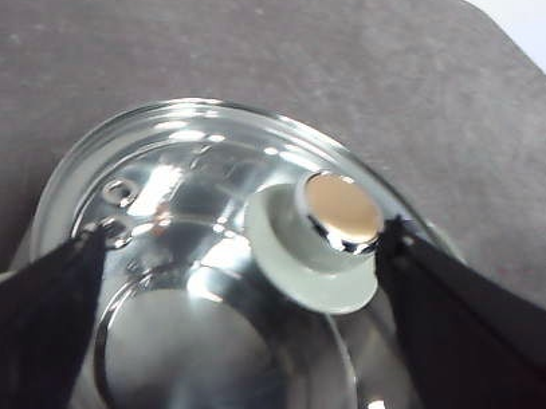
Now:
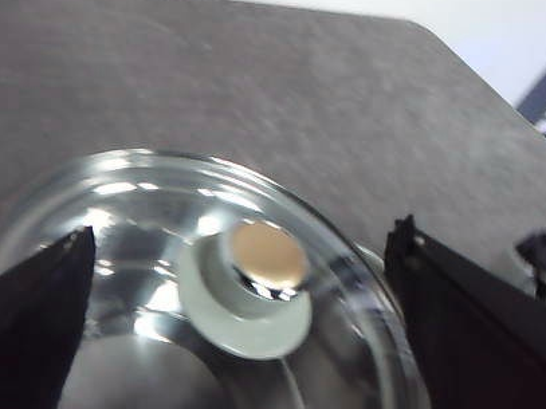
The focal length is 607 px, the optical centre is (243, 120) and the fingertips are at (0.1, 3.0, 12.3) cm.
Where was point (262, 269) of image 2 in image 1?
[337, 220]
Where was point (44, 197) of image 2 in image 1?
[114, 140]
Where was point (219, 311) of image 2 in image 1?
[289, 260]
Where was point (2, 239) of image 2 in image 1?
[72, 175]
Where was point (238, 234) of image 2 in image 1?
[312, 183]
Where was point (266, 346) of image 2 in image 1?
[332, 301]
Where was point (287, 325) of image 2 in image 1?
[354, 282]
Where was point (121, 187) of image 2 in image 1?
[187, 136]
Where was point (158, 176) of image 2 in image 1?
[224, 129]
